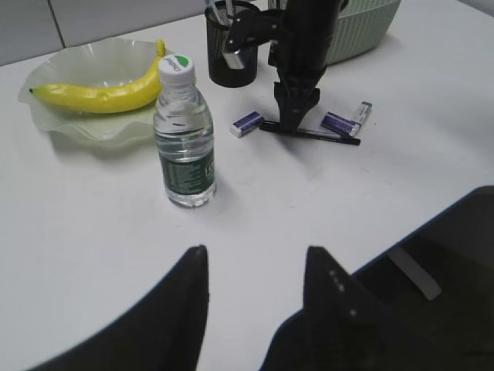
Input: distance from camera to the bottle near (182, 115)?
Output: around 349 millimetres
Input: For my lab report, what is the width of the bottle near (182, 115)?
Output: around 56 millimetres
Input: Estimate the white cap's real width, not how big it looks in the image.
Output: around 30 millimetres
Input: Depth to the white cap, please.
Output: around 323 millimetres
